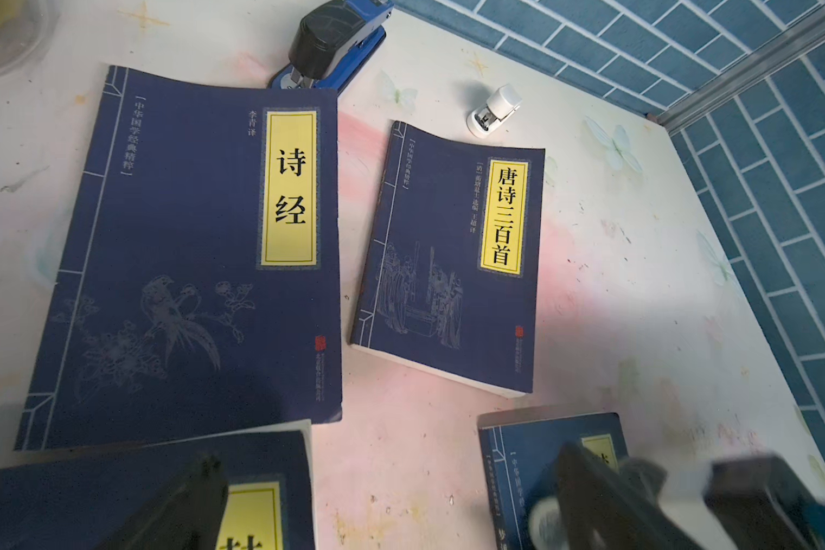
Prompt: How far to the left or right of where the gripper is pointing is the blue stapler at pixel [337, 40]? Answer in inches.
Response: 1.3 in to the left, roughly.

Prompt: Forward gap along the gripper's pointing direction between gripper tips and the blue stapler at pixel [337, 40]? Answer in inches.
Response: The blue stapler at pixel [337, 40]: 7.7 in.

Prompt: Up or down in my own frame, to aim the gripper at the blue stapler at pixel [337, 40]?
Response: The gripper should go up.

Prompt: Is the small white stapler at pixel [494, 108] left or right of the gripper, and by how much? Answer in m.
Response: Probably 0.096 m to the right.

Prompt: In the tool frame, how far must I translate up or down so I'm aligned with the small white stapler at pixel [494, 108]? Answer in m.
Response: You'd move 0.042 m up.

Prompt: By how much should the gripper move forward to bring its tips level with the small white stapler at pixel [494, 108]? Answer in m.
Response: 0.291 m along the approach axis.

